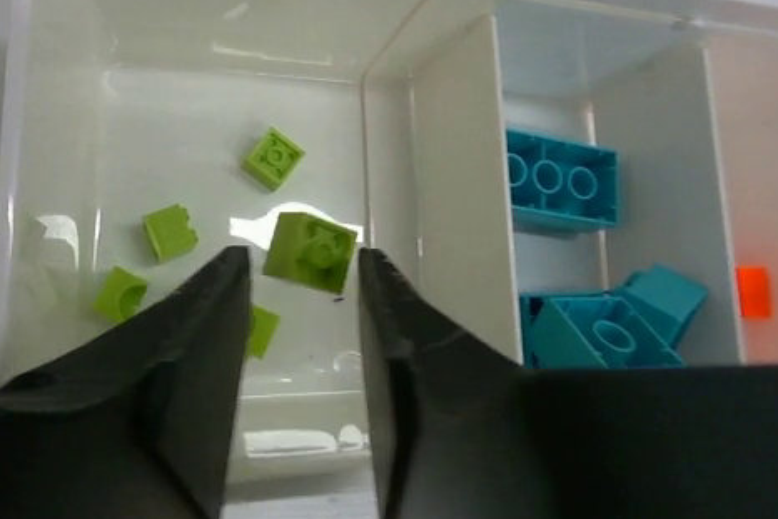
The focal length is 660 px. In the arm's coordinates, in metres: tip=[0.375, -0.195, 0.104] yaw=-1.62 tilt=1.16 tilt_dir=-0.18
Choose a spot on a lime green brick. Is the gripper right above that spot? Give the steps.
Lime green brick: at (264, 322)
Where the gripper would land: (244, 296)
Offset right in the image ≈ 0.005 m
Offset up in the image ≈ -0.010 m
Image right, in the arm's axes = (cos(yaw), sin(yaw)) = (cos(-1.62), sin(-1.62)) = (-0.049, -0.999)
Image up, in the arm's axes = (-sin(yaw), cos(yaw)) = (0.999, -0.049)
Move = offset right * image right + offset up * image up = 0.005 * (-0.049, -0.999) + (-0.010) * (0.999, -0.049) = (-0.010, -0.005) m
Target = tip + move = (0.375, -0.195) + (-0.010, -0.005) = (0.365, -0.200) m
Length of the move = sqrt((-0.010)^2 + (-0.005)^2) = 0.011 m
Lined up (within 0.02 m)? 0.011 < 0.02, so yes
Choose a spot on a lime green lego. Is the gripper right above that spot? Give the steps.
Lime green lego: at (309, 252)
Where the gripper would land: (244, 296)
Offset right in the image ≈ 0.020 m
Offset up in the image ≈ 0.015 m
Image right, in the arm's axes = (cos(yaw), sin(yaw)) = (cos(-1.62), sin(-1.62)) = (-0.049, -0.999)
Image up, in the arm's axes = (-sin(yaw), cos(yaw)) = (0.999, -0.049)
Move = offset right * image right + offset up * image up = 0.020 * (-0.049, -0.999) + 0.015 * (0.999, -0.049) = (0.014, -0.021) m
Target = tip + move = (0.375, -0.195) + (0.014, -0.021) = (0.389, -0.216) m
Length of the move = sqrt(0.014^2 + (-0.021)^2) = 0.025 m
Lined up (within 0.02 m)? 0.025 >= 0.02, so no
